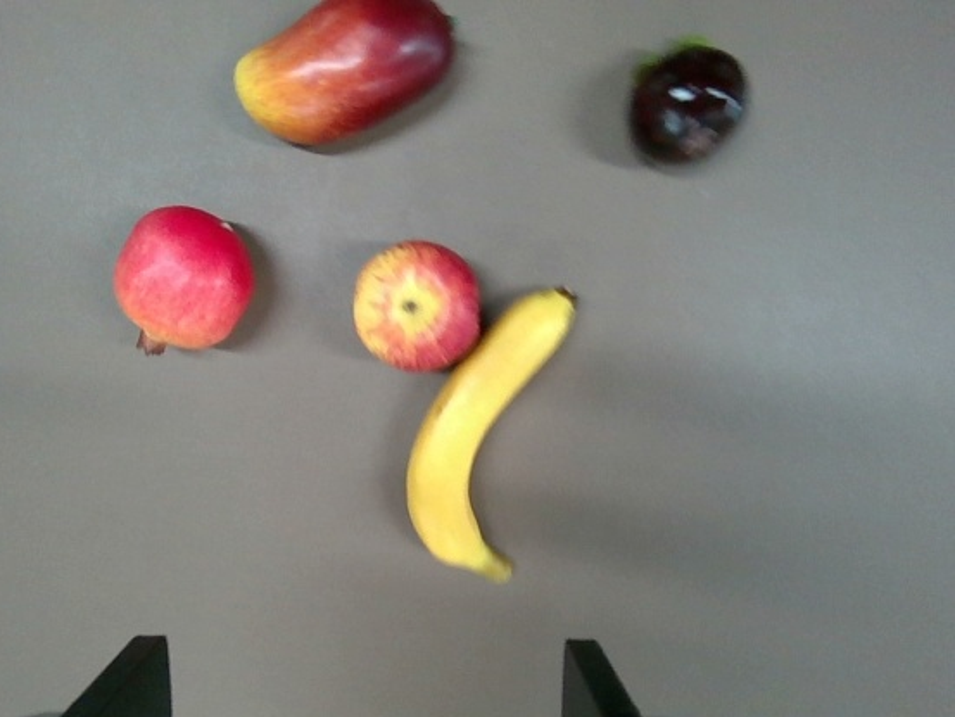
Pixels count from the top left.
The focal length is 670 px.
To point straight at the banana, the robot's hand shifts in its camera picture up.
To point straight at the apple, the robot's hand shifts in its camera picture up.
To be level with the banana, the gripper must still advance 24.1 cm.
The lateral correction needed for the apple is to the right.
